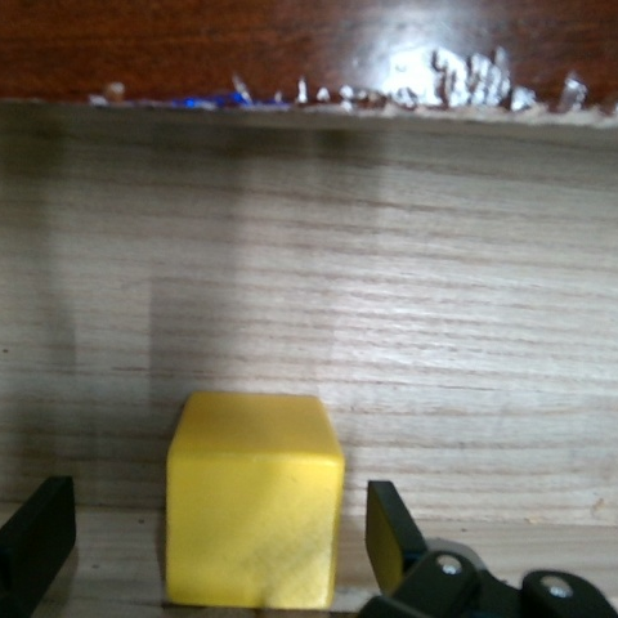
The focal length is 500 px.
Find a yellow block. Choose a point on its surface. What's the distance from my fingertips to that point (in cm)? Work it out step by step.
Where the fingertips would meet: pixel (225, 492), depth ~ 16.4 cm
Yellow block: pixel (256, 460), depth ~ 13.5 cm
Forward = object depth - fingertip depth = 13.5 - 16.4 = -2.9 cm
Right of the fingertips ~ 1.0 cm
Down from the fingertips ~ -1.9 cm
Total distance = sqrt(forward**2 + right**2 + down**2) = sqrt((-2.9)**2 + 1.0**2 + (-1.9)**2) = 3.6 cm
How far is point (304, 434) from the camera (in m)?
0.148
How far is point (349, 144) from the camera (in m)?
0.165
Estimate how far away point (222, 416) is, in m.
0.158
